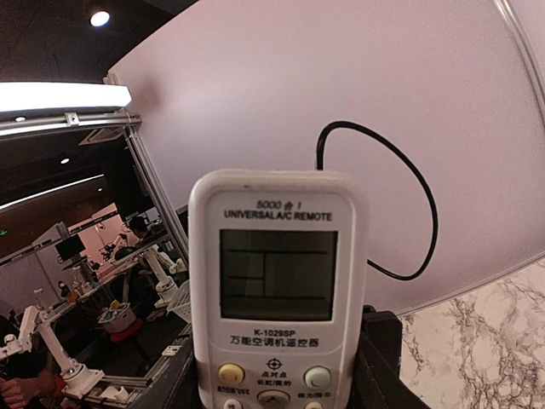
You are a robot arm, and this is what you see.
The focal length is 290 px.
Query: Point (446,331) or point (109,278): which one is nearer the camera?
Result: That would be point (446,331).
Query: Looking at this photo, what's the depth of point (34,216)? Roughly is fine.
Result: About 369 centimetres.
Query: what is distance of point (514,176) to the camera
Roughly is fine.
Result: 53 centimetres, roughly.
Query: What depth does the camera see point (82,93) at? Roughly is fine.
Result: About 52 centimetres.
